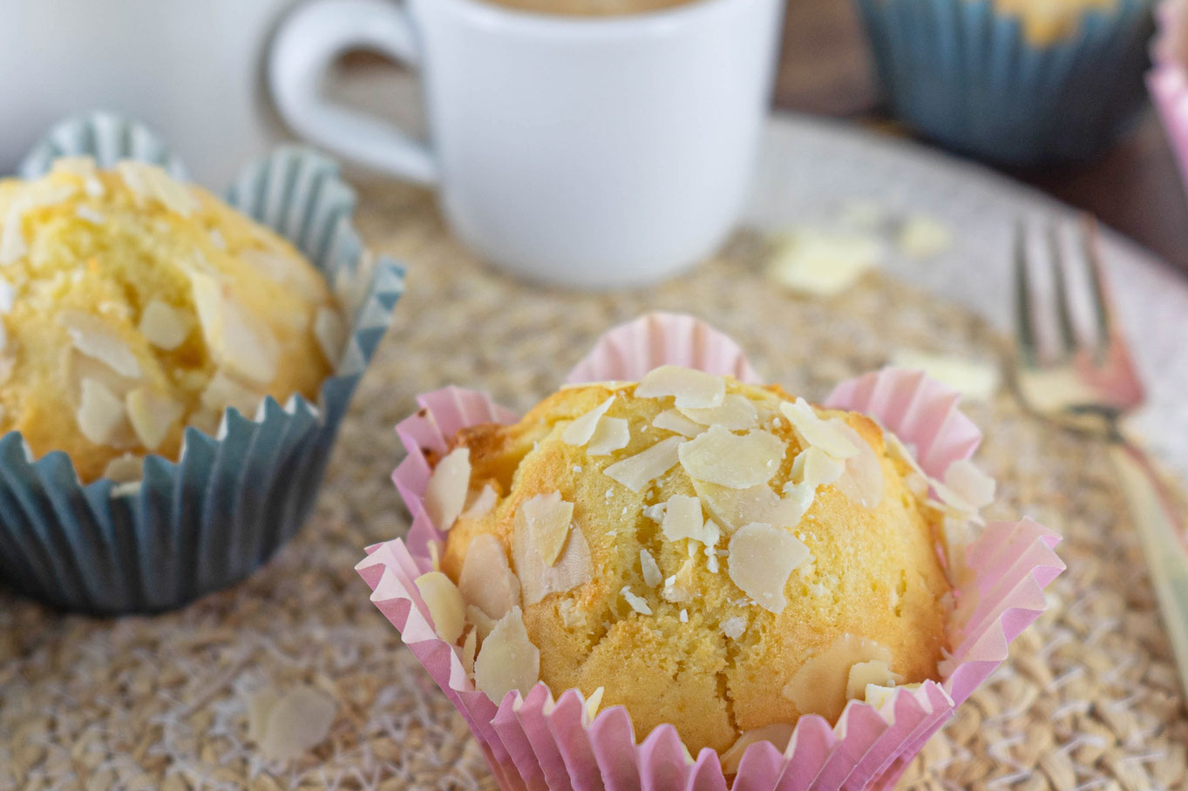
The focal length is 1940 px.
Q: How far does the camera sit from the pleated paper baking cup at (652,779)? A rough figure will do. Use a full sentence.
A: Seen from the camera, the pleated paper baking cup at (652,779) lies at a depth of 23 centimetres.
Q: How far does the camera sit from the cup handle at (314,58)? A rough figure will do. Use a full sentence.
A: Seen from the camera, the cup handle at (314,58) lies at a depth of 34 centimetres.
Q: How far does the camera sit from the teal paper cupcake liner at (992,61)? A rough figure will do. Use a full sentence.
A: Seen from the camera, the teal paper cupcake liner at (992,61) lies at a depth of 36 centimetres.
